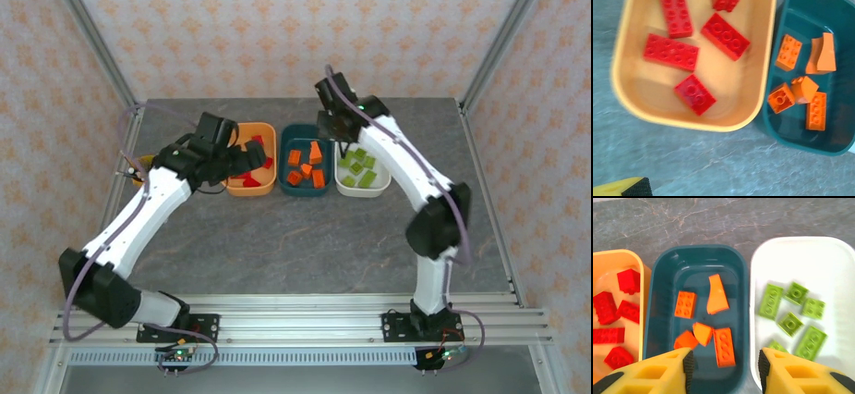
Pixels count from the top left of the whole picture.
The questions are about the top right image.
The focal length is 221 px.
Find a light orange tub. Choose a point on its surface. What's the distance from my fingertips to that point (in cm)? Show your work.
Where the fingertips would meet: at (754, 188), depth: about 9.4 cm
Light orange tub: at (687, 123), depth: about 23.3 cm
Ahead = object depth - fingertip depth = 23.3 - 9.4 = 13.9 cm
Right of the fingertips: about -7.0 cm
Down from the fingertips: about -1.7 cm
Straight-line distance = sqrt(ahead^2 + right^2 + down^2) = sqrt(13.9^2 + (-7.0)^2 + (-1.7)^2) = 15.7 cm
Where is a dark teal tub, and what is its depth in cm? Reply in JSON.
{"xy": [844, 45], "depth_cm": 39.6}
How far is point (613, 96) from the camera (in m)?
0.265
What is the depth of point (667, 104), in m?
0.285
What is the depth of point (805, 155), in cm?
36.9
